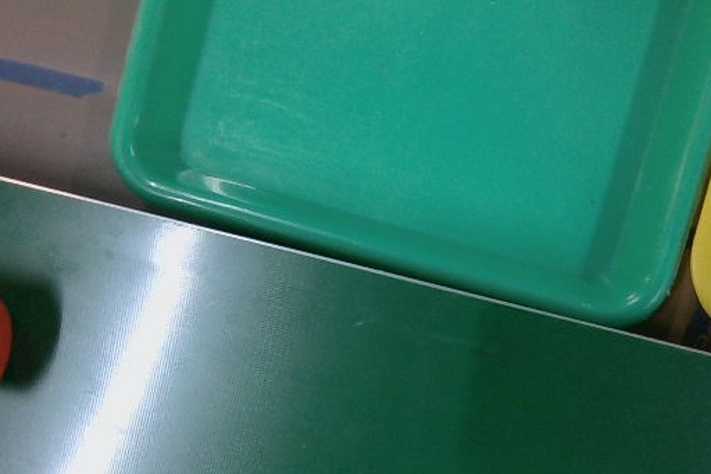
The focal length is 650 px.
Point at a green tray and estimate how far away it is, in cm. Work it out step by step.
Position in the image: (486, 135)
Opposite edges: (139, 19), (709, 157)
Size in pixels = √((709 - 139)² + (157 - 19)²) = 586 px
True size ≈ 25.0 cm
Distance = focal length × true size / size in pixels = 650 × 25.0 / 586 = 27.7 cm
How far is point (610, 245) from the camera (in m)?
0.299
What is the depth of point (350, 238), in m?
0.285
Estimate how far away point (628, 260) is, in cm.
28.9
